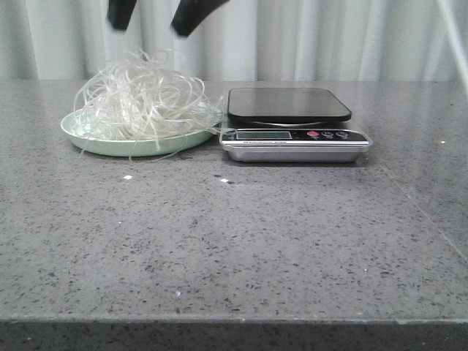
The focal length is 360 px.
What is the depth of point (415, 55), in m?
0.798
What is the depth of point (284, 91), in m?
0.831
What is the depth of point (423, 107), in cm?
78.2
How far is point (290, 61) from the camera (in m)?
0.803
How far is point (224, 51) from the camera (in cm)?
76.8
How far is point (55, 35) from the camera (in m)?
0.737
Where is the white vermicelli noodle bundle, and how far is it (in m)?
(125, 99), 0.346 m
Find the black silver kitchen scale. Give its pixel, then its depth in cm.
(284, 124), 37.9 cm
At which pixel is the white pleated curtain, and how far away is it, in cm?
(41, 40), 73.5 cm
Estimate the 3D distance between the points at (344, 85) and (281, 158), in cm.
55.1
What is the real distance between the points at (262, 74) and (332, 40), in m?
0.167
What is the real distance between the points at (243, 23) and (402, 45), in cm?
36.7
